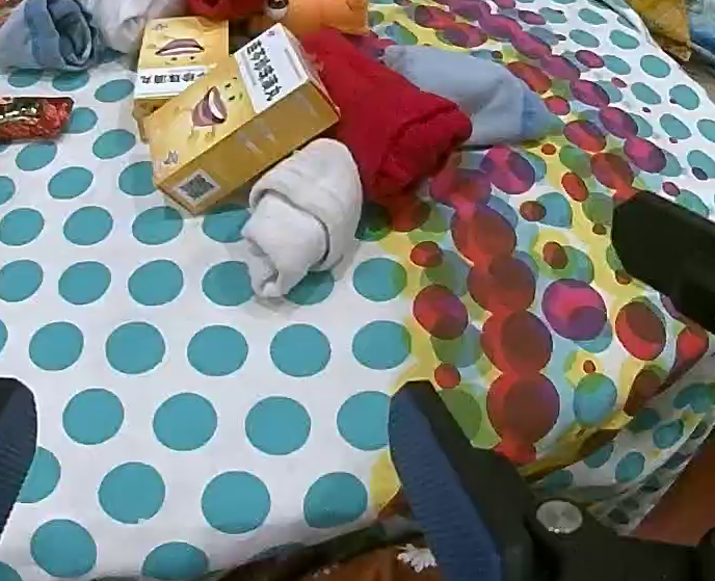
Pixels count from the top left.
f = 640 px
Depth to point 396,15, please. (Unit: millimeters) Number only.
423

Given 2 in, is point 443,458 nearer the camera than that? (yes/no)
no

